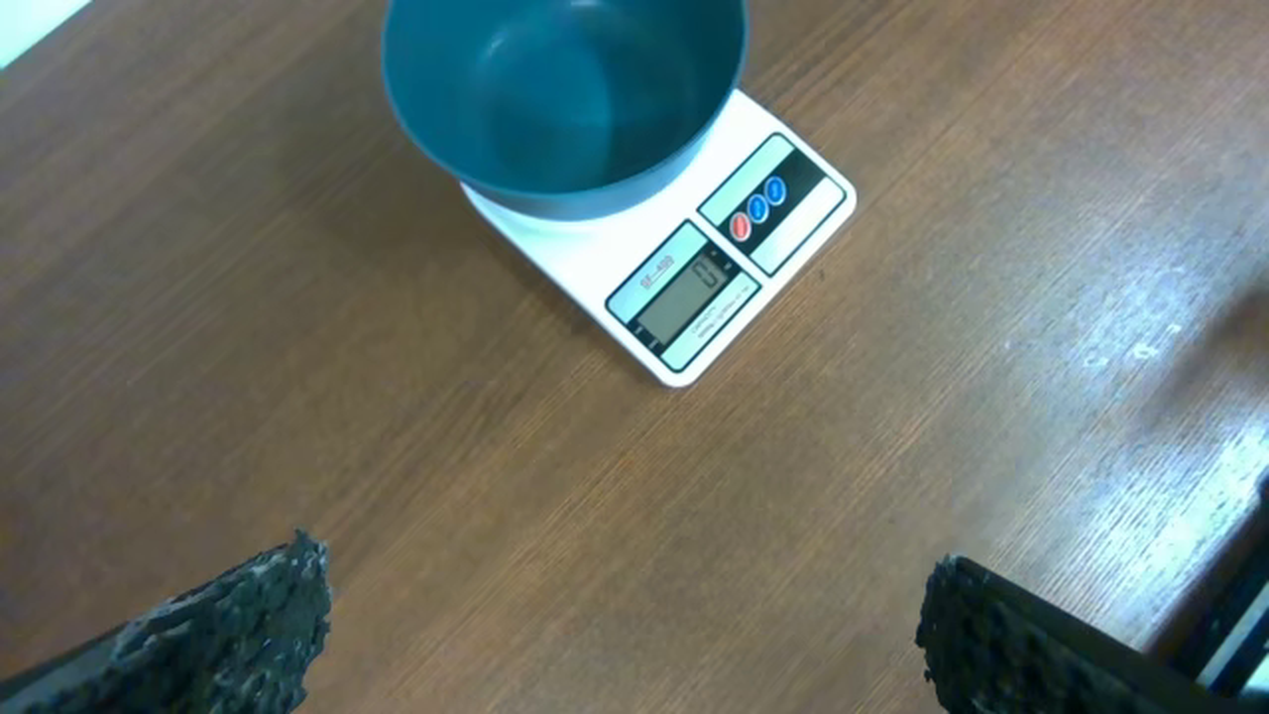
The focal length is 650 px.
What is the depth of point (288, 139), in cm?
40.6
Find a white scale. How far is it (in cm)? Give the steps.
Position in the image: (677, 266)
Edge pixels: (570, 295), (751, 100)
Span in the image = √((751 − 570)² + (295 − 100)²) = 266 px
Real span ≈ 15.3 cm
Distance from the camera = focal length × real span / span in the image = 650 × 15.3 / 266 = 37.4 cm
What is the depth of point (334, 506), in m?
0.348
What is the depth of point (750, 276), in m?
0.349
